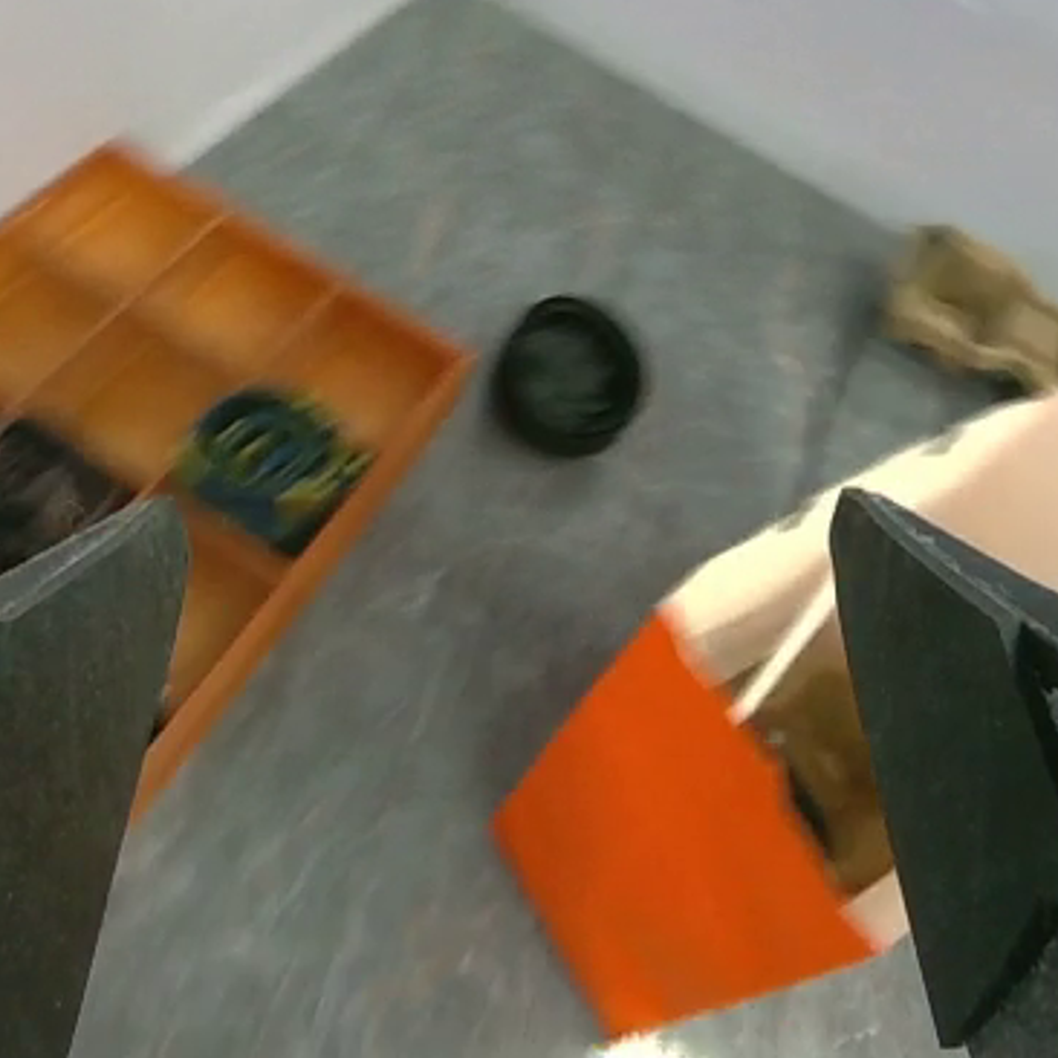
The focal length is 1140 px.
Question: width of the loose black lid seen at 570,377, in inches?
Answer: 3.4 inches.

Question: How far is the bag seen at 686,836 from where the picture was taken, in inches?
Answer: 14.8 inches.

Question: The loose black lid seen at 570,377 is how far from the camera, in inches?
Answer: 26.5 inches.

